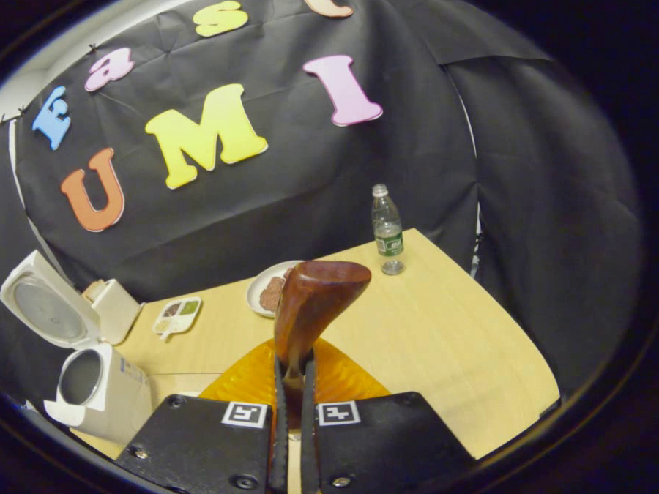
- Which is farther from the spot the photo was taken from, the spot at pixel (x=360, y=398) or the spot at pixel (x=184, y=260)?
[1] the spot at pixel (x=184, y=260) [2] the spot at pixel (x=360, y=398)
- 1
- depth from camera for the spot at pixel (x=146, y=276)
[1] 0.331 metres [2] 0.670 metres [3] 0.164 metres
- 2
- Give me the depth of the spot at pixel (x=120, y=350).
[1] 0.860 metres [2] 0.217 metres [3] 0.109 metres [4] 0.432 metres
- 4
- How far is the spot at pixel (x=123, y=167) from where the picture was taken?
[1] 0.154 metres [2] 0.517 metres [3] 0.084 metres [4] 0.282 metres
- 2
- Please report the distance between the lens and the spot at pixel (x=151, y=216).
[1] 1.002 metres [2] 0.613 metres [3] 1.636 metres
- 2
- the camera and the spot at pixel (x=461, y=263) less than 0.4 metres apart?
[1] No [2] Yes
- 1
